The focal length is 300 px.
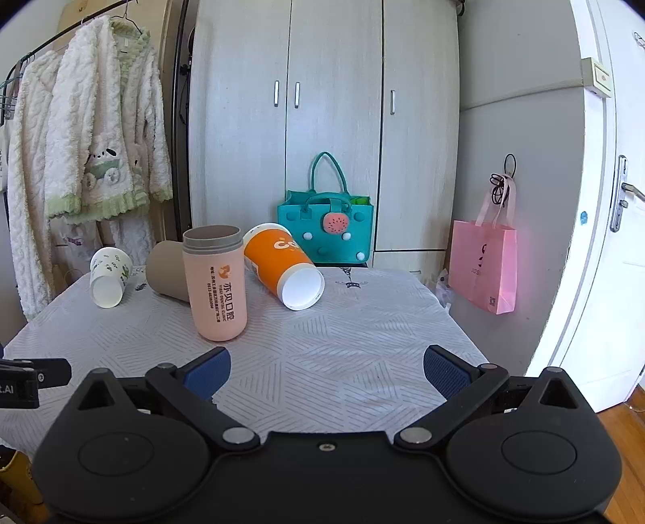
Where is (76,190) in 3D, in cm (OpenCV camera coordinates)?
(-61.7, -22.5, 52.5)

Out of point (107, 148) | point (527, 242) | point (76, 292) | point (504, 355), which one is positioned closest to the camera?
point (76, 292)

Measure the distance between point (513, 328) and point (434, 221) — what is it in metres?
0.583

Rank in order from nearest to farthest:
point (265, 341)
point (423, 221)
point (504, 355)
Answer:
point (265, 341) → point (504, 355) → point (423, 221)

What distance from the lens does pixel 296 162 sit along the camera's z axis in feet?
3.356

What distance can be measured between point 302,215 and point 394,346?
0.660m

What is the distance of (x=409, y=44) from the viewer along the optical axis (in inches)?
34.66

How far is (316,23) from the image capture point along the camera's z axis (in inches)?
31.70

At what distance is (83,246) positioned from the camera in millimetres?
1026

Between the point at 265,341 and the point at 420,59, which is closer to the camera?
the point at 265,341

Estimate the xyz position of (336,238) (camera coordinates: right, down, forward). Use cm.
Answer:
(3.3, -13.7, 94.7)

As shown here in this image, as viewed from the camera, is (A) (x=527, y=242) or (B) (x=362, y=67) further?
(B) (x=362, y=67)

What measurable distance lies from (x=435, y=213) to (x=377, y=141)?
0.395 m

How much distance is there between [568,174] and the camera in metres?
0.554

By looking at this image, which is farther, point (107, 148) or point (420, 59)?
point (420, 59)

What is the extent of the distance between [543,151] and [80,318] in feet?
3.624

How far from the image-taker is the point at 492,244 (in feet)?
2.753

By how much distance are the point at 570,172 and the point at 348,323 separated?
71.4 centimetres

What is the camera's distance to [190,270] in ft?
0.883

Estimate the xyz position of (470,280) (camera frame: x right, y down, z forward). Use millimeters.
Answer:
(502, -2, 962)

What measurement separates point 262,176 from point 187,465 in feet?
3.549

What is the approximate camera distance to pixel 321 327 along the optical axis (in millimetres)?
348

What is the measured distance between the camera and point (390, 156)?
106.7 centimetres
